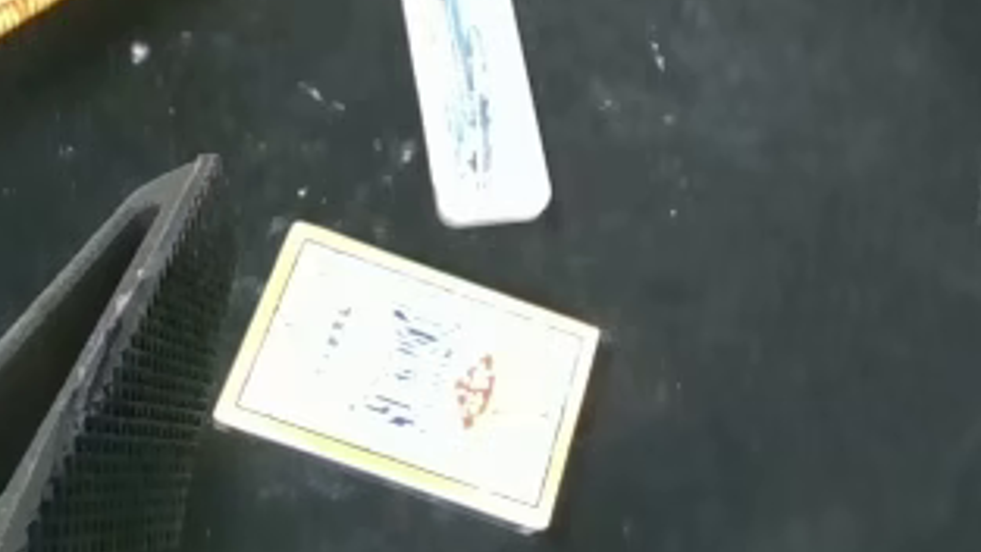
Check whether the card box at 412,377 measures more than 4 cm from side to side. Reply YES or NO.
YES
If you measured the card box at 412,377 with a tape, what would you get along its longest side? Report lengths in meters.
Approximately 0.097 m
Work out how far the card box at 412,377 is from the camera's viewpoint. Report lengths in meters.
Approximately 0.288 m
